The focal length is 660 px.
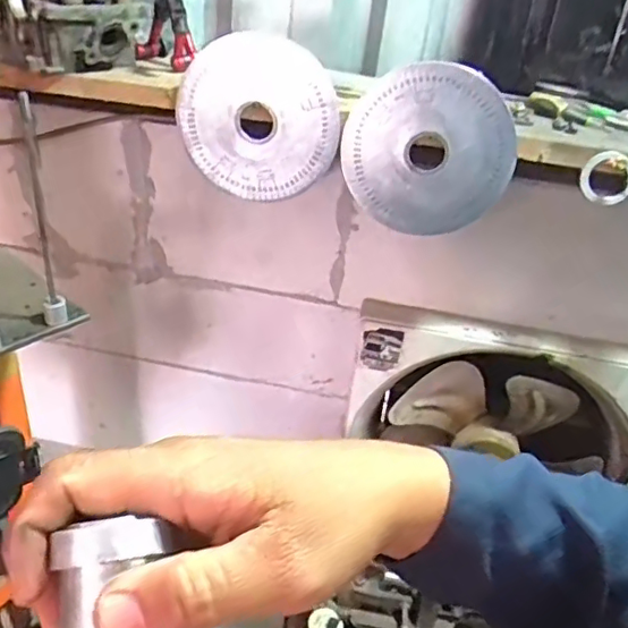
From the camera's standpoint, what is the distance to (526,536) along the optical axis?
0.933 feet

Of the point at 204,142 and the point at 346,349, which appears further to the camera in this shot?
the point at 346,349

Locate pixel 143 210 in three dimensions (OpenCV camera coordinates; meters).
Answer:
(-0.218, -0.133, 0.839)

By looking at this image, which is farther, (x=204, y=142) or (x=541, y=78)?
(x=541, y=78)

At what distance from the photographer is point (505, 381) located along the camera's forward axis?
840 mm

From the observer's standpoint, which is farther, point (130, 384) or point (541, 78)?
point (130, 384)

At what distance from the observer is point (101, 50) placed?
0.679 meters

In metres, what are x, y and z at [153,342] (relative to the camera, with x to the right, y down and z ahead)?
(-0.233, 0.042, 0.952)

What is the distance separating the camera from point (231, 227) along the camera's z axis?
0.836 meters

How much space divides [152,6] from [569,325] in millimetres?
614

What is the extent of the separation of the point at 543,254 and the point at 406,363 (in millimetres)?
212

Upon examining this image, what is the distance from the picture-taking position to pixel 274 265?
0.850m

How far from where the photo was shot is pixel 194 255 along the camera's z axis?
0.864 m

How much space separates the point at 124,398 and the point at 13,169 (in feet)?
1.208

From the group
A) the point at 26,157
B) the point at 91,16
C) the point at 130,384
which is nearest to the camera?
the point at 91,16

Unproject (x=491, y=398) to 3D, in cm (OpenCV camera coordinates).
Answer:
(23.6, 11.2, 87.2)

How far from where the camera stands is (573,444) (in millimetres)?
1002

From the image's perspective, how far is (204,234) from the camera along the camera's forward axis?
0.847 metres

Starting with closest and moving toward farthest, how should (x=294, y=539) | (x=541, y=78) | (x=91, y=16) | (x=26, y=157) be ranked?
(x=294, y=539)
(x=91, y=16)
(x=541, y=78)
(x=26, y=157)

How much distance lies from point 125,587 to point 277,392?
753 mm

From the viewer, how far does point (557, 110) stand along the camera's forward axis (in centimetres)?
69.4

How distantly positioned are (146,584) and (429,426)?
756 millimetres

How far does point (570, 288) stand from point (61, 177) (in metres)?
0.651
